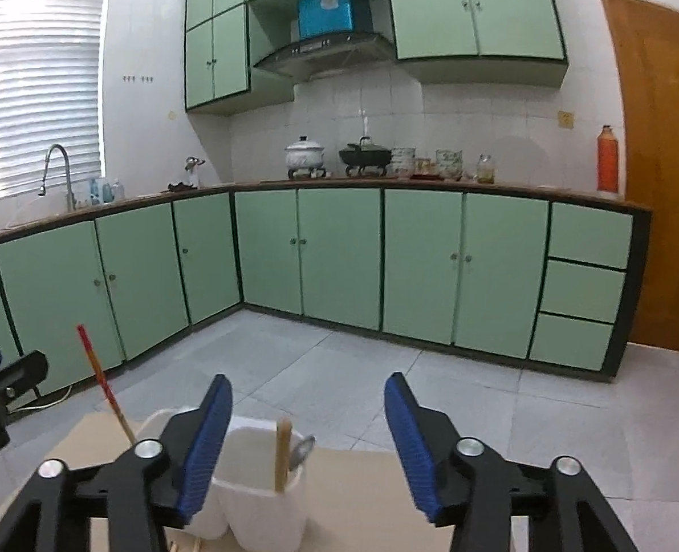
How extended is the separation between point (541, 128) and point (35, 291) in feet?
8.300

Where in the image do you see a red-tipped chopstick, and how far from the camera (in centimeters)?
(102,381), 22.0 centimeters

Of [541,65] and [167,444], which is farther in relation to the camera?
[541,65]

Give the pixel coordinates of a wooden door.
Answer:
(673, 175)

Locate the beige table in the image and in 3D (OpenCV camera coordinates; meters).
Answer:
[394, 546], at (0.060, 0.259, 0.262)

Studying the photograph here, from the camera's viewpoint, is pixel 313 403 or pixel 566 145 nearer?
pixel 313 403

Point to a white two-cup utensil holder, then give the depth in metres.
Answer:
[263, 500], 0.209 metres

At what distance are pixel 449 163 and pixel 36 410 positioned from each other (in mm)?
2149

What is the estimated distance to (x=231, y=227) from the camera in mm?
2022

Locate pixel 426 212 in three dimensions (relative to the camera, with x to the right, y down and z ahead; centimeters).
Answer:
(37.4, -27.3, 146.0)

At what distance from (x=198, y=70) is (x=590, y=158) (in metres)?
2.487

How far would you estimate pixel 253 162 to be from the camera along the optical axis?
253.8cm

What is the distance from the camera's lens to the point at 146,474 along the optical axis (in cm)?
6.8

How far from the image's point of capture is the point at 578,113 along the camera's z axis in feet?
4.607

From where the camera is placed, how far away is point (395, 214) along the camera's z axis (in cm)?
153.5

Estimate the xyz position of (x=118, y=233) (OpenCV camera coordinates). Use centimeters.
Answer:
(-98.4, -20.1, 133.8)

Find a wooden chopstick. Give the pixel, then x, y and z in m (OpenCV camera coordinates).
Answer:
(281, 454), at (-0.030, 0.097, 0.171)

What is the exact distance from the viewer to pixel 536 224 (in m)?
1.235

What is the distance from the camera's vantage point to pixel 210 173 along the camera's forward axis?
2443mm

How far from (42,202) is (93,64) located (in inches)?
36.07

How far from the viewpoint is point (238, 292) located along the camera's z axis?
84.54 inches

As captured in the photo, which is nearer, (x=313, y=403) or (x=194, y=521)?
(x=194, y=521)
